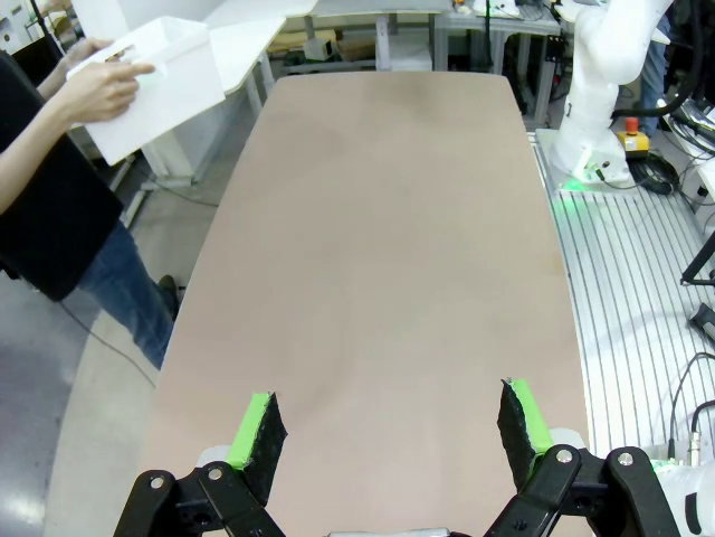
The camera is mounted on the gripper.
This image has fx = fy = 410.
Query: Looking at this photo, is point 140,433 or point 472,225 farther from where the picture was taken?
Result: Point 140,433.
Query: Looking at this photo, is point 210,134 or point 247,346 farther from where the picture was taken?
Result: Point 210,134.
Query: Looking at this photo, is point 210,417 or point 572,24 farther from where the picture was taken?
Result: Point 572,24.
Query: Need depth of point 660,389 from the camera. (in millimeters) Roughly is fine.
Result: 576 mm.
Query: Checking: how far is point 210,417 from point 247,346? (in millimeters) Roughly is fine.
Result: 116 mm.
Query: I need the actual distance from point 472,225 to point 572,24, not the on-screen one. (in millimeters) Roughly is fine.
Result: 1687 mm.
